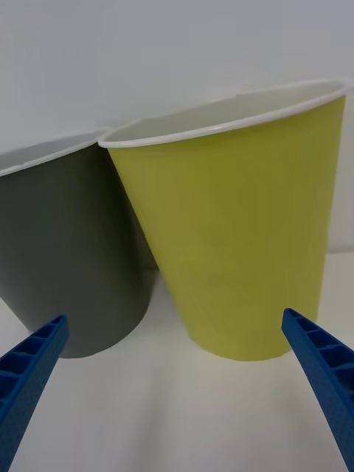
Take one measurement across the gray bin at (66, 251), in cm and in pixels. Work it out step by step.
True size ≈ 28.5 cm
Edges: (29, 147), (103, 350)
Size in pixels = √((103 - 29)² + (350 - 147)²) = 216 px
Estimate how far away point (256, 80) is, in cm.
32.2
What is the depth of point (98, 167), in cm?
27.3
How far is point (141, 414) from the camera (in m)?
0.265
